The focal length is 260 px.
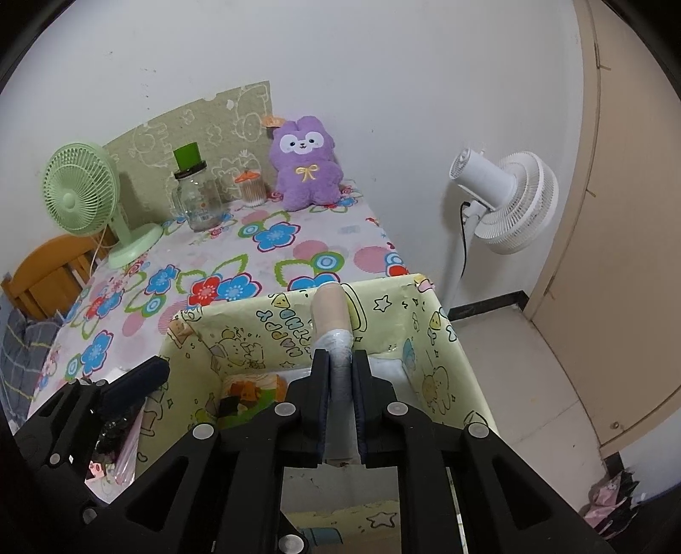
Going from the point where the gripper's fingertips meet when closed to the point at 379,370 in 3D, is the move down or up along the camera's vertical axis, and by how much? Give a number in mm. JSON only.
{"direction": "down", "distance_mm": 34}

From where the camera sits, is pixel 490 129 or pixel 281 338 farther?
pixel 490 129

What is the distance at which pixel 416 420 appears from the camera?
7.3 cm

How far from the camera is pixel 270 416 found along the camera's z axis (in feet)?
0.25

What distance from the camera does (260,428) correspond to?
0.07 meters

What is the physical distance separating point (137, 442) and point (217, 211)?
1.629 ft

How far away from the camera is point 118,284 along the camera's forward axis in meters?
0.40

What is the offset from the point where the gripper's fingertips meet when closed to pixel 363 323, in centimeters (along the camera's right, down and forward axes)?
(1.8, -1.3, 7.0)

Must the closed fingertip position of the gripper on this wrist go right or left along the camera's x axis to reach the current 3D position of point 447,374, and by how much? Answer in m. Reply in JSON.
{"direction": "right", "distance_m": 0.064}

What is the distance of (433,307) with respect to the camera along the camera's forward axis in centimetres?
16.3

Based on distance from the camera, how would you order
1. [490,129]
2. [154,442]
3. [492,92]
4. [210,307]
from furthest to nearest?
1. [490,129]
2. [492,92]
3. [210,307]
4. [154,442]

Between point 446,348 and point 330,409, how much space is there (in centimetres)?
7.9

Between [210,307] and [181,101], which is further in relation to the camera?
[181,101]

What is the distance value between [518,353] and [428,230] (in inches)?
30.05

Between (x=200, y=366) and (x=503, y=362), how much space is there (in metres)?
1.19

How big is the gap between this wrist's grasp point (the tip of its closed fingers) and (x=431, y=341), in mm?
68

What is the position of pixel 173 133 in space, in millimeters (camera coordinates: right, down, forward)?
(-397, -383, 453)

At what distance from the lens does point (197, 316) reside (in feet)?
0.58

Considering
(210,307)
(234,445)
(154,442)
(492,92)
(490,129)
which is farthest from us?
(490,129)

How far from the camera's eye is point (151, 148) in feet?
1.50

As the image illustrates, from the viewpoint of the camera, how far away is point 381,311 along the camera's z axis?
19.5 cm

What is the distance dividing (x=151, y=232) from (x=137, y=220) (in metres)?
0.14

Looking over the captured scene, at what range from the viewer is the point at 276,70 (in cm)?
41.6

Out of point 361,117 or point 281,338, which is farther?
point 361,117

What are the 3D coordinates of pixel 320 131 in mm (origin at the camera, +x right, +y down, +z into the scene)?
(-39, -345, 486)

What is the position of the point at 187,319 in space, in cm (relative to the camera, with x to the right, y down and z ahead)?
(-11.6, 2.1, 17.7)

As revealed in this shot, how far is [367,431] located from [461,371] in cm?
8.2
